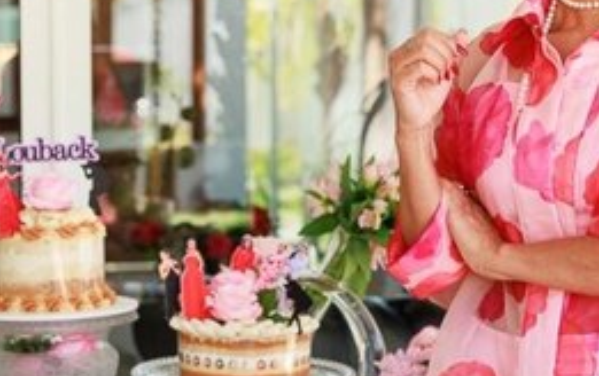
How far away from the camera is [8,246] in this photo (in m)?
2.79

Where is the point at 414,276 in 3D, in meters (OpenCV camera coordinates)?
(0.13, 0.10, 2.24)

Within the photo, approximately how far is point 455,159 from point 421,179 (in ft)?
0.43

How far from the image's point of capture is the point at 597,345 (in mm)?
2148

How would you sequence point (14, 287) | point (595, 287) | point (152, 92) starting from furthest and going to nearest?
point (152, 92) > point (14, 287) > point (595, 287)

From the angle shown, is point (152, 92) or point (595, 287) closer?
point (595, 287)

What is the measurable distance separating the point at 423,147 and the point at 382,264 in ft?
2.02

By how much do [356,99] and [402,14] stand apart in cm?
27

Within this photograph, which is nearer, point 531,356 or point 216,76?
point 531,356

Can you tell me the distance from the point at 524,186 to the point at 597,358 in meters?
0.21

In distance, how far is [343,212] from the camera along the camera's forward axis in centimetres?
323

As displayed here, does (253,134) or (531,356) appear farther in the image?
(253,134)

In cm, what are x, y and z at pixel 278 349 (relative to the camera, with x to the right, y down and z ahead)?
(-3, 24, 283)

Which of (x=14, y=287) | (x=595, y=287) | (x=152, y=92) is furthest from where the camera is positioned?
(x=152, y=92)

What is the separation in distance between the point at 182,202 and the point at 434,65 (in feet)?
9.86

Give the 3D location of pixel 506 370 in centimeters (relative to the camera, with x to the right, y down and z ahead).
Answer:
(24, 21, 223)

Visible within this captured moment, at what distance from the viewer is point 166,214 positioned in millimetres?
5100

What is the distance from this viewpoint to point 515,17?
2.27 m

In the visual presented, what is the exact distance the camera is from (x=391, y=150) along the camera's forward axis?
16.2 feet

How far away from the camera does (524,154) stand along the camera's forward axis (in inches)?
86.2

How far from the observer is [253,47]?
5387mm

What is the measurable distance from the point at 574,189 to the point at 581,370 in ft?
0.66

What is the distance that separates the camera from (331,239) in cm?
390
